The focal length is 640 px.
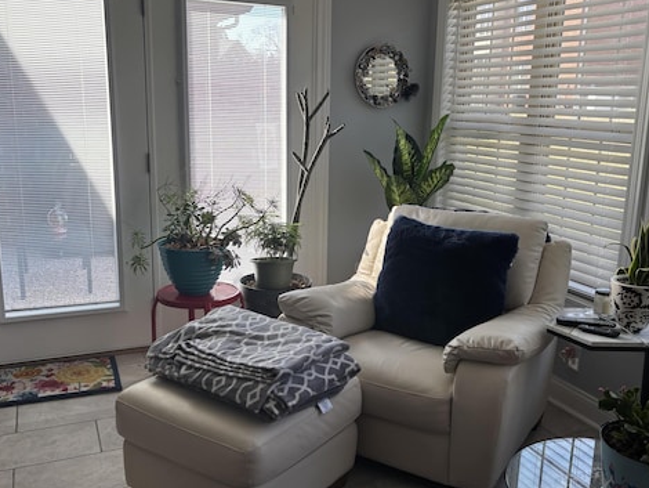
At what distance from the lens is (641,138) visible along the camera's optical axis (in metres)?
2.51

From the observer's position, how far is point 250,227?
10.9ft

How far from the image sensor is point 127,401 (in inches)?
82.1

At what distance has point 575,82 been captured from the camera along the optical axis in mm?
2835

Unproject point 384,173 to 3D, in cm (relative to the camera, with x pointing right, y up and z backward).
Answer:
(33, 38, -349)

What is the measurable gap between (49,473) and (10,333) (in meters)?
1.08

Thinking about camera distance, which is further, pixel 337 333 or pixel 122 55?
pixel 122 55

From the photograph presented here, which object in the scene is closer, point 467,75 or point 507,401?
point 507,401

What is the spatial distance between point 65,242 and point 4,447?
1.04m

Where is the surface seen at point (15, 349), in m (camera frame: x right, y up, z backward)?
(-1.52, -0.52, -3.27)

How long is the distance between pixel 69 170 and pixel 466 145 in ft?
6.88

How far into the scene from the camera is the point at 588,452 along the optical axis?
1.84 m

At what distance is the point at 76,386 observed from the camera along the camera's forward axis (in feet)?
10.1

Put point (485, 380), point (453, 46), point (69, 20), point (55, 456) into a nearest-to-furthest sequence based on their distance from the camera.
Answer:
point (485, 380)
point (55, 456)
point (69, 20)
point (453, 46)

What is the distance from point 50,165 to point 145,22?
2.71 ft

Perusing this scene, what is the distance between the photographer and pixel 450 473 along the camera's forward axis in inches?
85.3

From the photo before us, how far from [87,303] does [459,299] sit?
1.96 meters

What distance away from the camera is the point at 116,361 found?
336 centimetres

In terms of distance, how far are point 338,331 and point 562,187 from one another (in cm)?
131

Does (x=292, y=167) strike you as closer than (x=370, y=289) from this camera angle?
No

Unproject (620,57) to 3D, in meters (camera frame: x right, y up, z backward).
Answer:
(1.22, 0.77, -2.58)

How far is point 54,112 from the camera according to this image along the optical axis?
10.2 feet

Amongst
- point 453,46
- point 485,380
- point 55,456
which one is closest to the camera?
point 485,380
